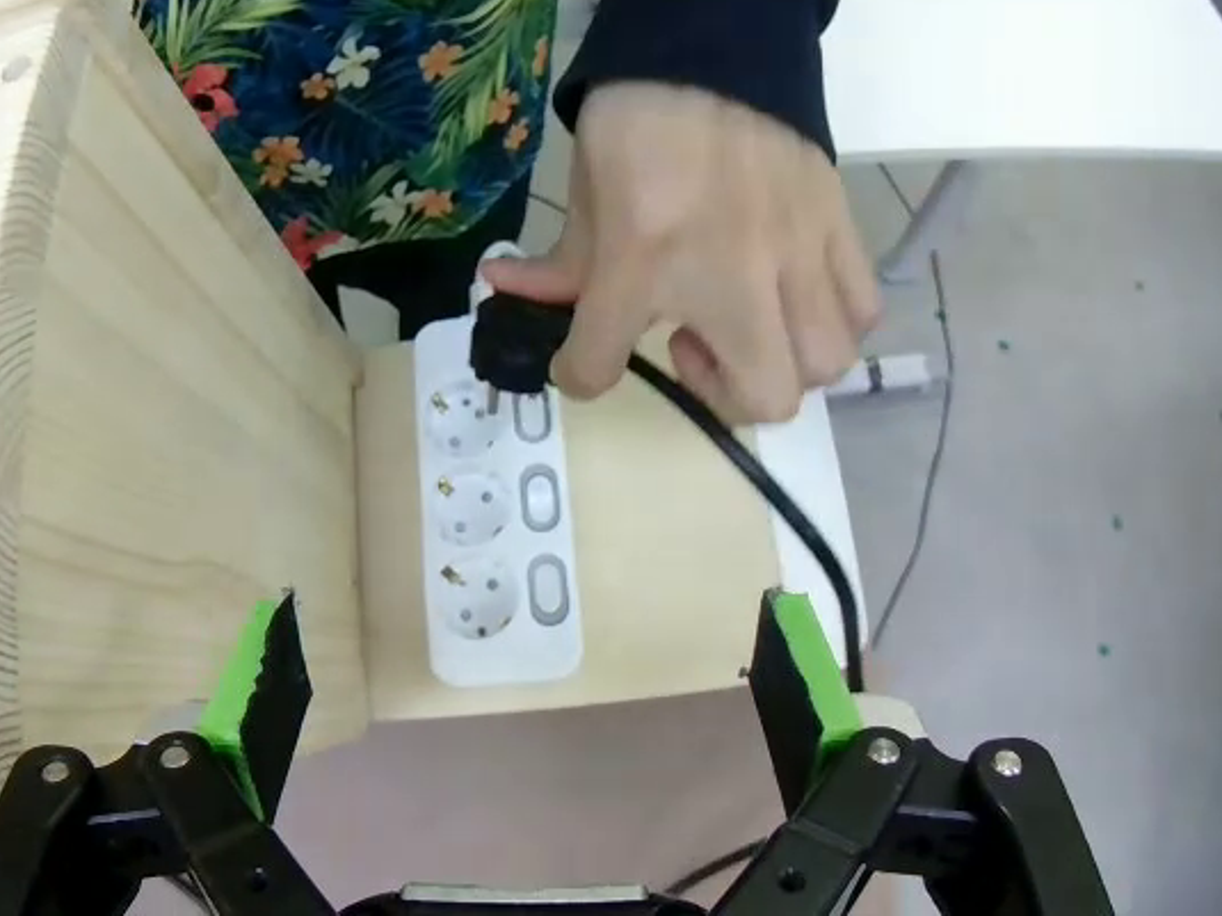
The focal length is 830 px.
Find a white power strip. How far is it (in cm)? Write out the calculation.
Location: (503, 617)
Edges: (423, 504), (567, 495)
Size in pixels = sqrt((567 - 423)^2 + (504 - 495)^2) = 144 px
Physical size ≈ 6.6 cm
Depth = focal length * physical size / size in pixels = 830 * 6.6 / 144 = 38.0 cm
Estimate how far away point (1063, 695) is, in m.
1.16
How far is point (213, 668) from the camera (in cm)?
22.4
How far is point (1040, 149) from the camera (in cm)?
53.6
